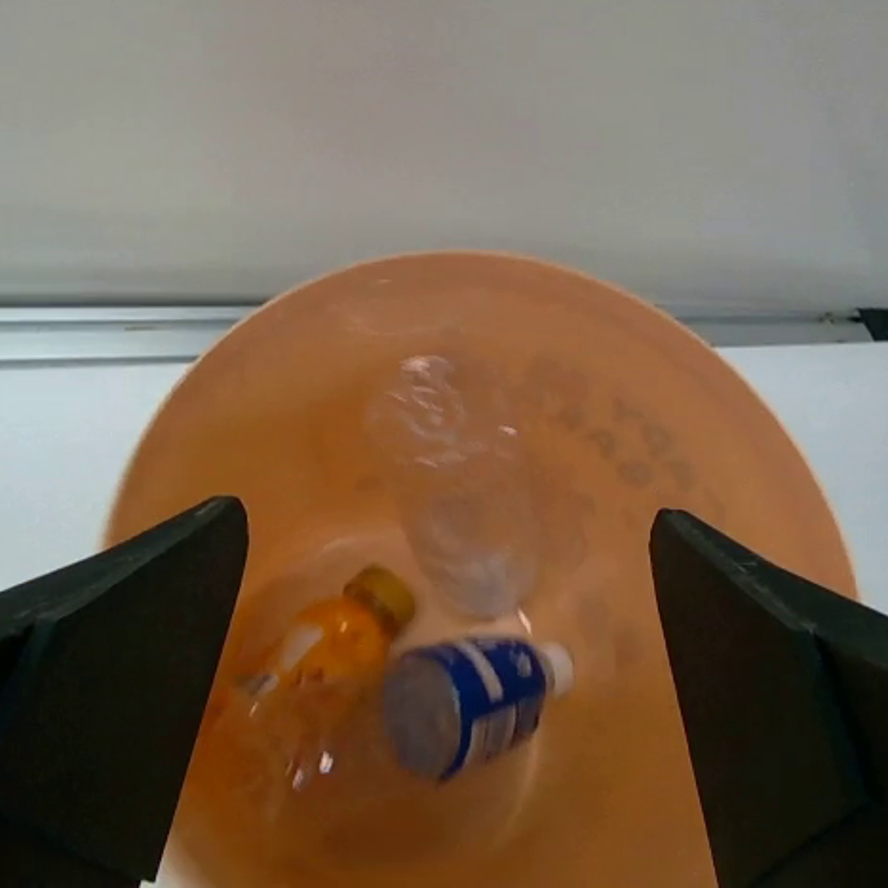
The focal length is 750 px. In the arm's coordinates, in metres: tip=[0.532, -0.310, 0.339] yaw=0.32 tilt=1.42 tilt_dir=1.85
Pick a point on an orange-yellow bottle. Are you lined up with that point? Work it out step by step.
Orange-yellow bottle: pixel (314, 670)
Going straight down, the gripper lands at: (303, 745)
Offset right in the picture ≈ -0.004 m
Offset up in the picture ≈ 0.028 m
Picture right, in the arm's axes = (cos(yaw), sin(yaw)) = (cos(0.32), sin(0.32)) = (0.949, 0.315)
Picture up, in the arm's axes = (-sin(yaw), cos(yaw)) = (-0.315, 0.949)
Move = offset right · picture right + offset up · picture up = -0.004 · (0.949, 0.315) + 0.028 · (-0.315, 0.949) = (-0.013, 0.025) m
Goal = tip + move = (0.532, -0.310) + (-0.013, 0.025) = (0.519, -0.285) m
Distance to move = √((-0.013)² + 0.025²) = 0.028 m
Lined up (within 0.02 m)? 0.028 ≥ 0.02, so no
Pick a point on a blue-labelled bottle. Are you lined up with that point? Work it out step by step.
Blue-labelled bottle: pixel (466, 700)
Going straight down, the gripper lands at: (303, 745)
Offset right in the picture ≈ 0.063 m
Offset up in the picture ≈ 0.009 m
Picture right, in the arm's axes = (cos(yaw), sin(yaw)) = (cos(0.32), sin(0.32)) = (0.949, 0.315)
Picture up, in the arm's axes = (-sin(yaw), cos(yaw)) = (-0.315, 0.949)
Move = offset right · picture right + offset up · picture up = 0.063 · (0.949, 0.315) + 0.009 · (-0.315, 0.949) = (0.057, 0.028) m
Goal = tip + move = (0.532, -0.310) + (0.057, 0.028) = (0.589, -0.282) m
Distance to move = √(0.057² + 0.028²) = 0.064 m
Lined up (within 0.02 m)? 0.064 ≥ 0.02, so no
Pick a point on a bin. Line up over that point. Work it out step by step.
Bin: pixel (723, 470)
Going straight down, the gripper lands at: (303, 745)
Offset right in the picture ≈ 0.132 m
Offset up in the picture ≈ 0.077 m
Picture right, in the arm's axes = (cos(yaw), sin(yaw)) = (cos(0.32), sin(0.32)) = (0.949, 0.315)
Picture up, in the arm's axes = (-sin(yaw), cos(yaw)) = (-0.315, 0.949)
Move = offset right · picture right + offset up · picture up = 0.132 · (0.949, 0.315) + 0.077 · (-0.315, 0.949) = (0.101, 0.115) m
Goal = tip + move = (0.532, -0.310) + (0.101, 0.115) = (0.633, -0.195) m
Distance to move = √(0.101² + 0.115²) = 0.153 m
Lined up before the move (within 0.02 m)? 0.153 ≥ 0.02, so no
